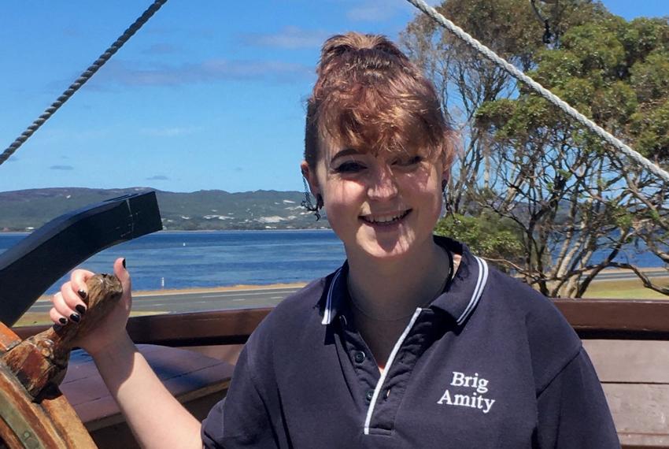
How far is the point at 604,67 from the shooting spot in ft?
38.3

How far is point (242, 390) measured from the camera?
1.40 metres

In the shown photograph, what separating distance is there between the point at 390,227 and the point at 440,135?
0.17 metres

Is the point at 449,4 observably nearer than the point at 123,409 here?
No

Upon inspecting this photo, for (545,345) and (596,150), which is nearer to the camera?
(545,345)

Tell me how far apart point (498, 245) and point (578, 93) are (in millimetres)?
2654

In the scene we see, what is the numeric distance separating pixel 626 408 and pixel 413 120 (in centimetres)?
191

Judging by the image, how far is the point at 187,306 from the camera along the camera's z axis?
2158 centimetres

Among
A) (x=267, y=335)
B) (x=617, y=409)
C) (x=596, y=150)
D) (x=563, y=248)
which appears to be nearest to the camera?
(x=267, y=335)

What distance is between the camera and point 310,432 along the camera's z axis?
127 centimetres

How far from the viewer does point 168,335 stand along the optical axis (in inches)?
130

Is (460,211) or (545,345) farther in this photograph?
(460,211)

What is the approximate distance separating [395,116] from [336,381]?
0.43 m

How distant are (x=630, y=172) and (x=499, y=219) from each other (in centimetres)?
273

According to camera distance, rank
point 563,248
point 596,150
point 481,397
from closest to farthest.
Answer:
point 481,397 → point 596,150 → point 563,248

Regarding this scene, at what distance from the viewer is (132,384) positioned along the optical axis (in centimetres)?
147

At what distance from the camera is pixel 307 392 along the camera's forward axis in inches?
51.0

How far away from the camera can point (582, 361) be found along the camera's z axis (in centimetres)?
120

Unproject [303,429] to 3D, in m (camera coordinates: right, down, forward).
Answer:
(-0.05, 0.33, 1.28)

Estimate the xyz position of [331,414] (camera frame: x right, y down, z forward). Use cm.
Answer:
(0, 30, 126)

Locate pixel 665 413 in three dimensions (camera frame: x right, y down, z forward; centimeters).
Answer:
(111, 63, 267)

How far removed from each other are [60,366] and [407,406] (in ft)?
1.80

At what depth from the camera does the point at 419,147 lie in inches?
48.9
